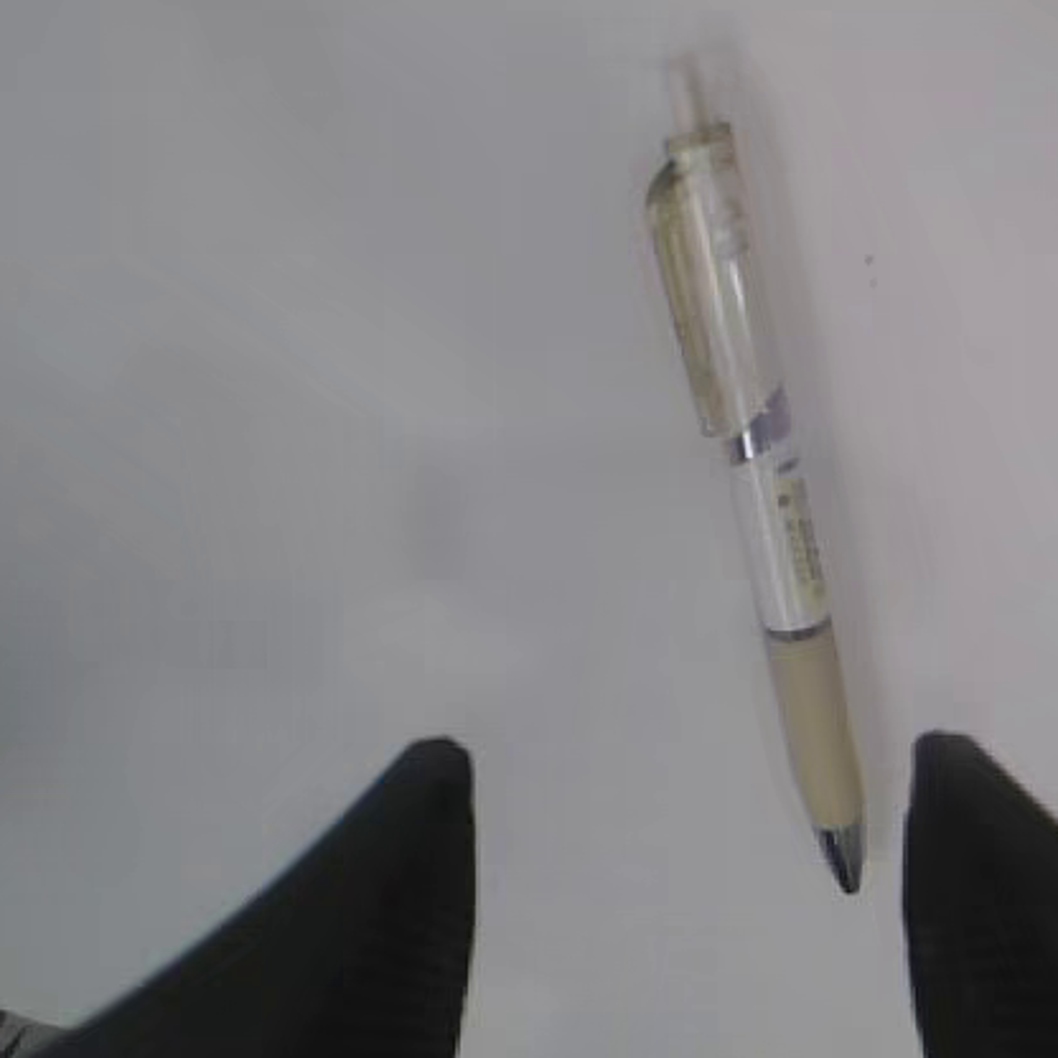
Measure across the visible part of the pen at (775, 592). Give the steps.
Real span ≈ 13.7 cm
Edges: (676, 112), (835, 876)
Apparent span = √((835 - 676)² + (876 - 112)²) = 780 px
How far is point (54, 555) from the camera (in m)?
0.210
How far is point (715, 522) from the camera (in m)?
0.216
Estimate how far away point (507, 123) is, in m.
0.196
